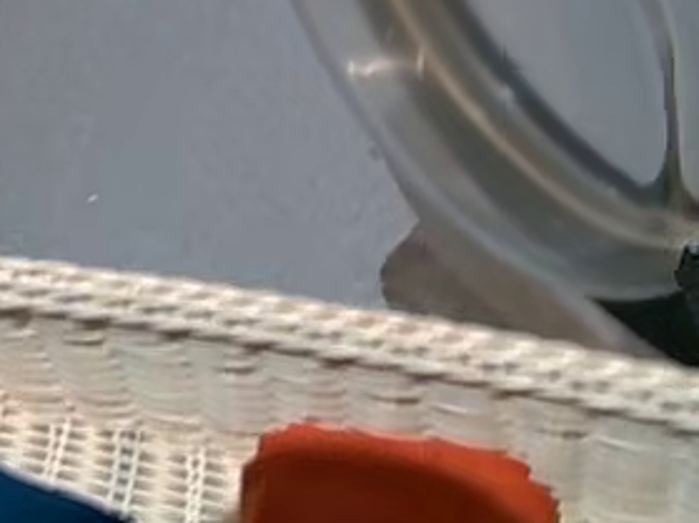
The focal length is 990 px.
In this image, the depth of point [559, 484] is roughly 29.0 centimetres.
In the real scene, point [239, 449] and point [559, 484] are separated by 9.3 centimetres, point to point.
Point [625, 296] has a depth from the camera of 30.1 centimetres.
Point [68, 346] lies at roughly 28.9 centimetres from the camera.
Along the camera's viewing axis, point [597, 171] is 30.6 centimetres out.
